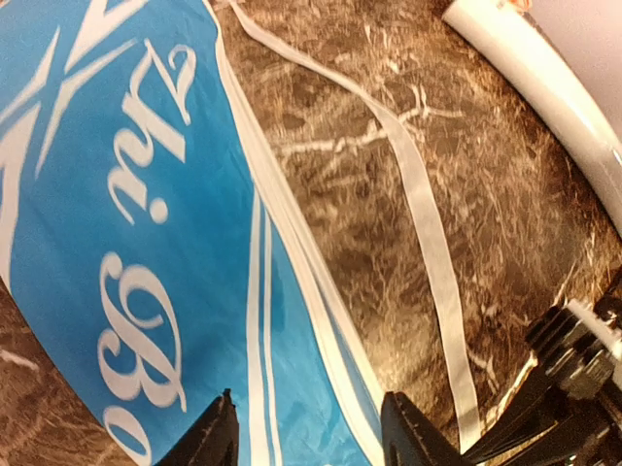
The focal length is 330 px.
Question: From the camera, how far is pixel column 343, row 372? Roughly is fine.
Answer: 18 cm

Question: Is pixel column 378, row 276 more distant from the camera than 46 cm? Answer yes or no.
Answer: no

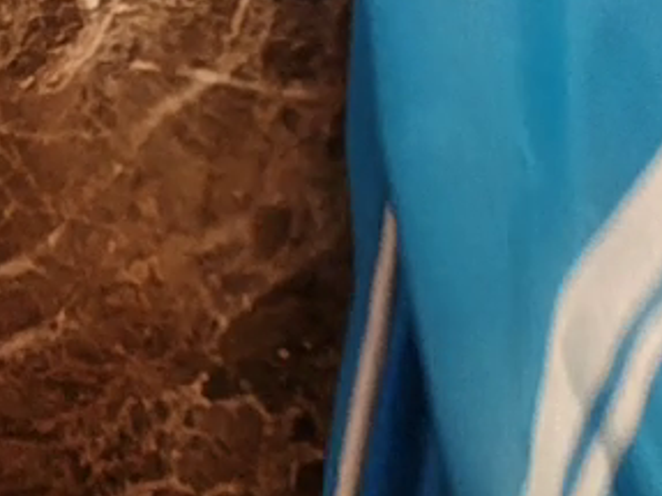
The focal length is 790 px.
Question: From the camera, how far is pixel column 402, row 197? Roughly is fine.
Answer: 11 cm

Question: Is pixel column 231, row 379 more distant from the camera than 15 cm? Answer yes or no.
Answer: no

